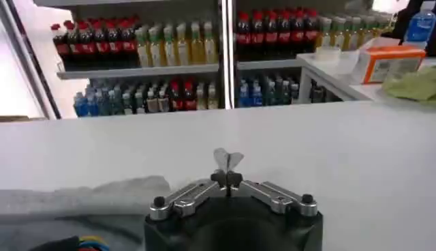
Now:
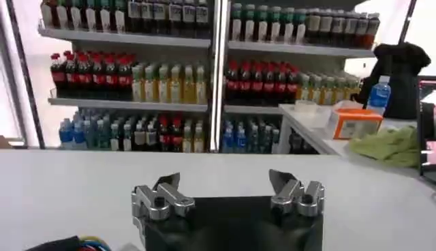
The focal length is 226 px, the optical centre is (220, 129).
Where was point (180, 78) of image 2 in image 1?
[187, 36]
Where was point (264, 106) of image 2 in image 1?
[281, 59]
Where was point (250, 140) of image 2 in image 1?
[267, 98]
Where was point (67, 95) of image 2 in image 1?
[75, 67]
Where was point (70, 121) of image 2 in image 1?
[83, 94]
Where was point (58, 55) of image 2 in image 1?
[58, 26]
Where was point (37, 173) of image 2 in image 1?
[43, 143]
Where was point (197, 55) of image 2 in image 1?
[204, 10]
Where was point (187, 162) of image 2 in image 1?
[197, 120]
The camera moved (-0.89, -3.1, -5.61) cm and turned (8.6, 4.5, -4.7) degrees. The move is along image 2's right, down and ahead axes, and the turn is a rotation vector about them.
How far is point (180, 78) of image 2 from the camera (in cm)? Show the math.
Match in image 1: (187, 36)
Lens distortion: small
With the camera's turn undone = (187, 36) rotated by (-8.6, -4.5, 4.7) degrees = (177, 70)
Disparity in y = 70 − 78 = -8 px, too small to triangulate
Estimated depth ≈ 129.8 cm
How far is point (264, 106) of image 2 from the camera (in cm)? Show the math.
Match in image 1: (281, 59)
Lens distortion: small
With the camera's turn undone = (281, 59) rotated by (-8.6, -4.5, 4.7) degrees = (265, 100)
Disparity in y = 100 − 106 = -6 px, too small to triangulate
Estimated depth ≈ 133.9 cm
